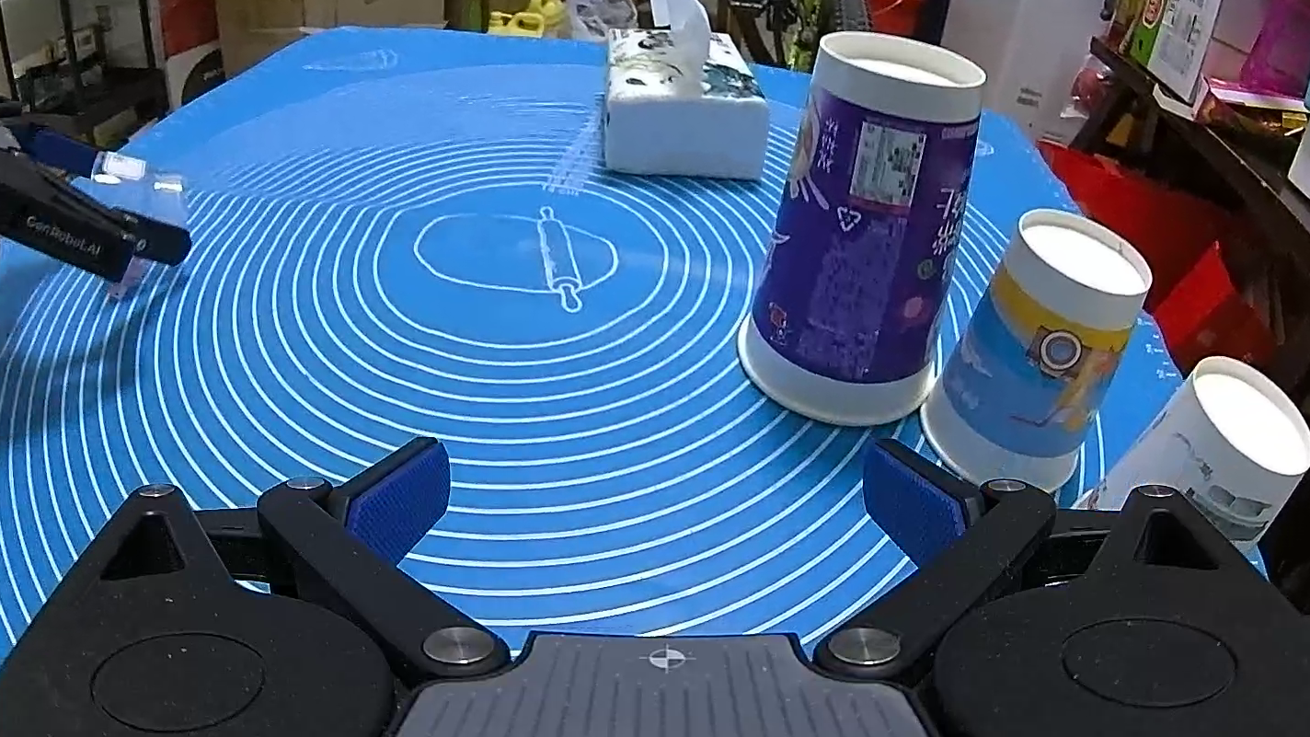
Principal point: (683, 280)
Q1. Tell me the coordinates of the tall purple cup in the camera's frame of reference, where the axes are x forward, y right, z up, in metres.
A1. (0.211, 0.060, 0.009)

